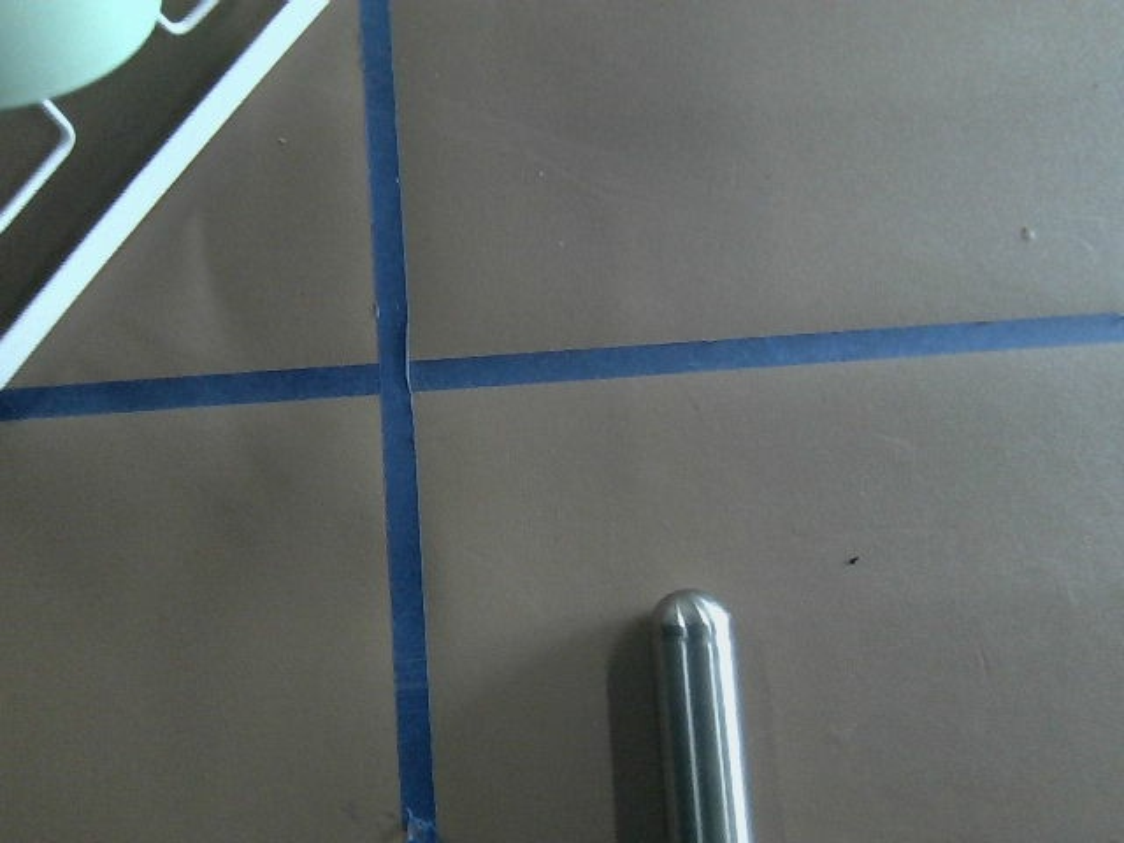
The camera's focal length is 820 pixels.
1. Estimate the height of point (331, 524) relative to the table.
0 centimetres
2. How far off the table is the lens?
25 centimetres
